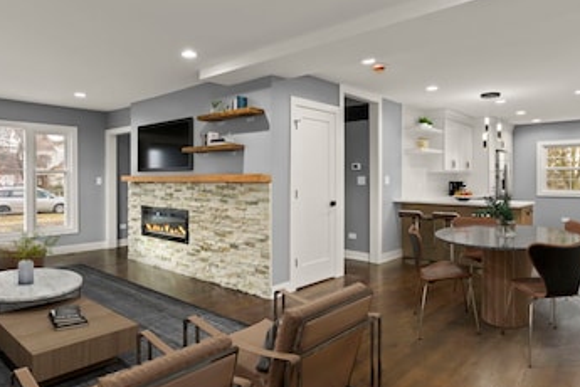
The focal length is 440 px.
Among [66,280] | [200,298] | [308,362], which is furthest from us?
[200,298]

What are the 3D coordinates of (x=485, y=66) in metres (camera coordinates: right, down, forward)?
(2.10, -1.38, 4.78)

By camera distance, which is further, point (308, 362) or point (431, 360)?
point (431, 360)

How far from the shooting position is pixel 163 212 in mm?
6056

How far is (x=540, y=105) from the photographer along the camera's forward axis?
728 cm

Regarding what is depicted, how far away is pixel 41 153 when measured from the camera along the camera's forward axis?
7.03 m

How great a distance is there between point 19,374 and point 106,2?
2.46 metres

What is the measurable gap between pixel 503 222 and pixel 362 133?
2945 millimetres

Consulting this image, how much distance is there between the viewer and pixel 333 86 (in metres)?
5.43

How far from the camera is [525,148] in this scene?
1000 cm

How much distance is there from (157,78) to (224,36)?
1791 millimetres

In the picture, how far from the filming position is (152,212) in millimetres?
6259

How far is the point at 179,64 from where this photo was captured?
4.58 metres

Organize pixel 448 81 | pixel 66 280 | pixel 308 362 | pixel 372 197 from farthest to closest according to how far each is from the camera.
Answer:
pixel 372 197
pixel 448 81
pixel 66 280
pixel 308 362

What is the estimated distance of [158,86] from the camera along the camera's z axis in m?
5.61

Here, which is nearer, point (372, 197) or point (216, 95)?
point (216, 95)

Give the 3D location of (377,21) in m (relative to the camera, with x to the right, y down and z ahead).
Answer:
(0.62, -1.25, 3.15)

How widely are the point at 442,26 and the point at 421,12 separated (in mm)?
302

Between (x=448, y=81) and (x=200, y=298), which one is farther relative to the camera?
(x=448, y=81)

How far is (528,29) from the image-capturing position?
355 centimetres

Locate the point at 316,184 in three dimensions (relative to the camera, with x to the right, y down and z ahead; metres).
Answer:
(0.30, -0.12, 5.20)

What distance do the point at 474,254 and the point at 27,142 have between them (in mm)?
6615

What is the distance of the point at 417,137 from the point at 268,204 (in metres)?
3.88
